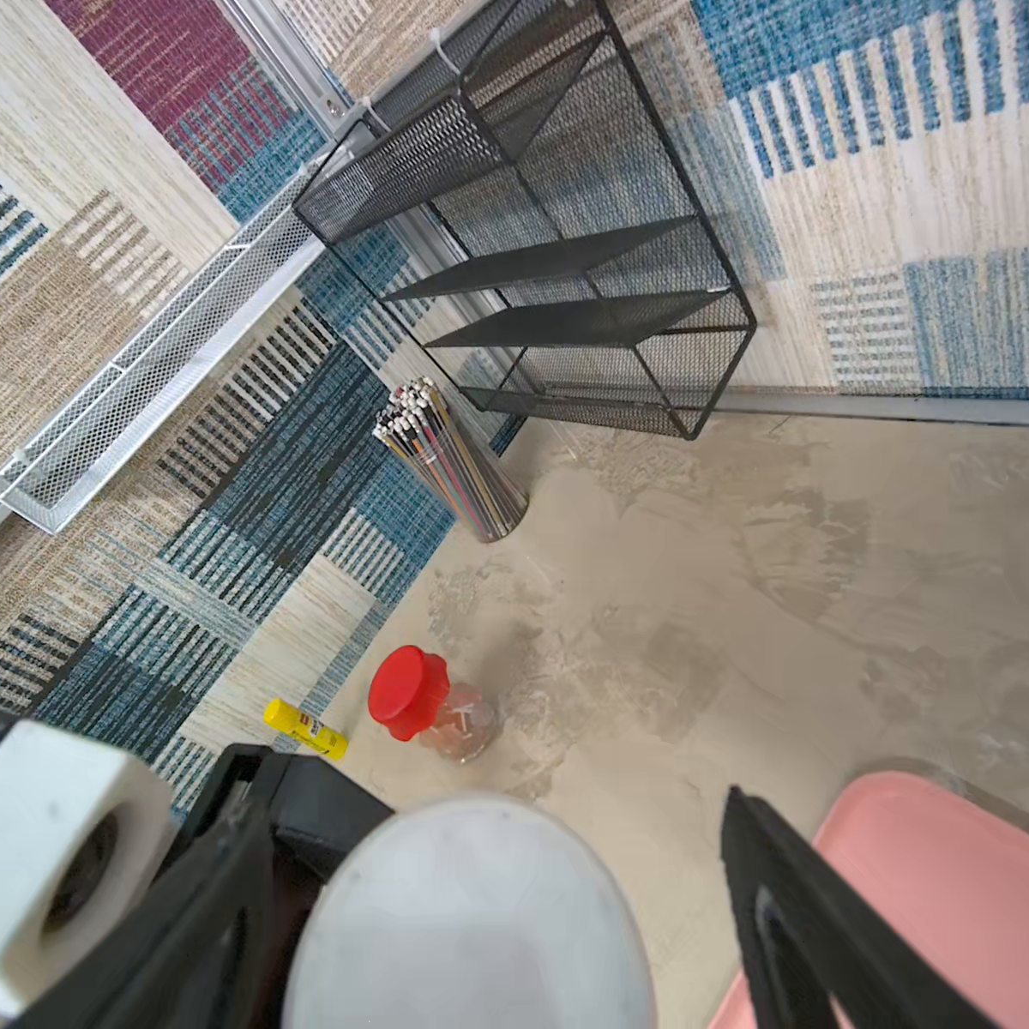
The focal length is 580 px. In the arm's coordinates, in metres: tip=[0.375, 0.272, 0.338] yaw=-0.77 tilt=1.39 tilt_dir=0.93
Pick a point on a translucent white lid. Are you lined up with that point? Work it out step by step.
Translucent white lid: pixel (469, 917)
Where the gripper would land, going straight down: (503, 838)
Gap right in the image ≈ -0.002 m
Gap up in the image ≈ -0.012 m
Image right, in the arm's axes = (cos(yaw), sin(yaw)) = (cos(-0.77), sin(-0.77)) = (0.718, -0.696)
Image up, in the arm's axes = (-sin(yaw), cos(yaw)) = (0.696, 0.718)
Move = gap right * image right + gap up * image up = -0.002 * (0.718, -0.696) + (-0.012) * (0.696, 0.718) = (-0.010, -0.007) m
New position = tip + move = (0.375, 0.272) + (-0.010, -0.007) = (0.365, 0.265) m
Length of the move = sqrt((-0.010)^2 + (-0.007)^2) = 0.012 m
Lined up (within 0.02 m)? 0.012 < 0.02, so yes
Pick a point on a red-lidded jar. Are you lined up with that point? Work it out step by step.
Red-lidded jar: pixel (408, 696)
Where the gripper would land, going straight down: (503, 838)
Gap right in the image ≈ -0.240 m
Gap up in the image ≈ 0.231 m
Image right, in the arm's axes = (cos(yaw), sin(yaw)) = (cos(-0.77), sin(-0.77)) = (0.718, -0.696)
Image up, in the arm's axes = (-sin(yaw), cos(yaw)) = (0.696, 0.718)
Move = gap right * image right + gap up * image up = -0.240 * (0.718, -0.696) + 0.231 * (0.696, 0.718) = (-0.012, 0.333) m
New position = tip + move = (0.375, 0.272) + (-0.012, 0.333) = (0.363, 0.605) m
Length of the move = sqrt((-0.012)^2 + 0.333^2) = 0.333 m
Lined up (within 0.02 m)? 0.333 >= 0.02, so no
